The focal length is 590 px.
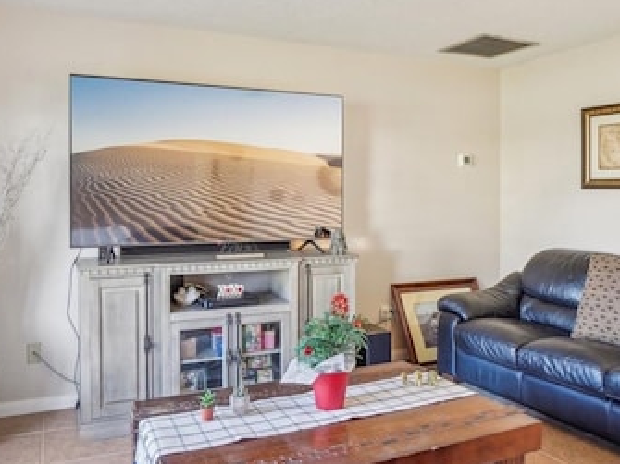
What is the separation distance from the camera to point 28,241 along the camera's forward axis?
360cm

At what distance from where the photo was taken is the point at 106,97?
3509 millimetres

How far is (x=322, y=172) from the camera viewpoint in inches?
162

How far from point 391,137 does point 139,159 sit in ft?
6.47

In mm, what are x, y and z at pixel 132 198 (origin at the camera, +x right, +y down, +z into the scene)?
(-1062, -206, 3581)

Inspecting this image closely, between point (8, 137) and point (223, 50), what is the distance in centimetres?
145

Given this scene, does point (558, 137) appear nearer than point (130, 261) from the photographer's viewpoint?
No

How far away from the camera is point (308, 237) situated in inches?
162

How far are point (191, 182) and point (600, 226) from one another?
9.44ft

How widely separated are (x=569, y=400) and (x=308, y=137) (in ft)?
7.43

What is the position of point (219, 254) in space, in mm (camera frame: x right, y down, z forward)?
(-574, 136, 3801)

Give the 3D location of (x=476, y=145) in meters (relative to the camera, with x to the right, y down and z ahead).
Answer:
(1.42, -0.75, 4.96)

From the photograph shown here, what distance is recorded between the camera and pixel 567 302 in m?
3.74

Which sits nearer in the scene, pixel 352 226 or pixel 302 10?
pixel 302 10

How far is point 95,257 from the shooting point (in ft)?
12.0

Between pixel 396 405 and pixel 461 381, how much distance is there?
5.19 ft

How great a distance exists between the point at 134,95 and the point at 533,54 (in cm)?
301

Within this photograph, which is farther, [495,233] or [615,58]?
[495,233]

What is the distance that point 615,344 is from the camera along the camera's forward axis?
3.20m

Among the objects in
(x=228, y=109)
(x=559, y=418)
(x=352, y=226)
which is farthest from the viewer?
(x=352, y=226)

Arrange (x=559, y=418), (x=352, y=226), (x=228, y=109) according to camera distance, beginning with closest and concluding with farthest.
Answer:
(x=559, y=418)
(x=228, y=109)
(x=352, y=226)

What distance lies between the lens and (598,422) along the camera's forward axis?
9.70ft

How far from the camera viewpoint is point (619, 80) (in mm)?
3973
